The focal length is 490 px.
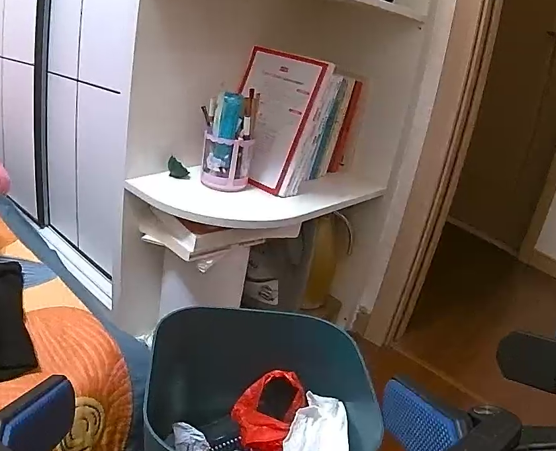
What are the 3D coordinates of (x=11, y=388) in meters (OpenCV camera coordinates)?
(-0.277, 0.168, 0.446)

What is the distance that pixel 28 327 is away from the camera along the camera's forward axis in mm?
528

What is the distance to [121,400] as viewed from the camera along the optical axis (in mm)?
524

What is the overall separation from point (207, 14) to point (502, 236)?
5.748 feet

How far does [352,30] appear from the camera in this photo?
109.5cm

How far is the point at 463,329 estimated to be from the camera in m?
1.464

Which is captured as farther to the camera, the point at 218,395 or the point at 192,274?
the point at 192,274

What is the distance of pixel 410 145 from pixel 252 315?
710 mm

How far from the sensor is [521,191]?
202.4 cm

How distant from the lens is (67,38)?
1.067m

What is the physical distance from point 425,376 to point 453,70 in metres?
0.761

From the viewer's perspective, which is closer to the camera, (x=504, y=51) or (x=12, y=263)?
(x=12, y=263)

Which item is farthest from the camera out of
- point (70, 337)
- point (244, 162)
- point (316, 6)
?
point (316, 6)

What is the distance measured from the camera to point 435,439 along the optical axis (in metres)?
0.100

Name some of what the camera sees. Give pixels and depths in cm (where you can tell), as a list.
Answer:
- dark teal trash bin (259, 342): 58.7 cm
- white corner shelf (255, 204): 92.6 cm
- red plastic bag (269, 409)
- open doorway (520, 84): 192.8 cm
- orange sheet (77, 350): 52.4 cm

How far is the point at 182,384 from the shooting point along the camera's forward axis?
56.8 centimetres

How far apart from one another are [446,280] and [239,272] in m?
0.982

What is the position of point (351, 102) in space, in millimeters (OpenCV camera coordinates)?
(173, -284, 1122)
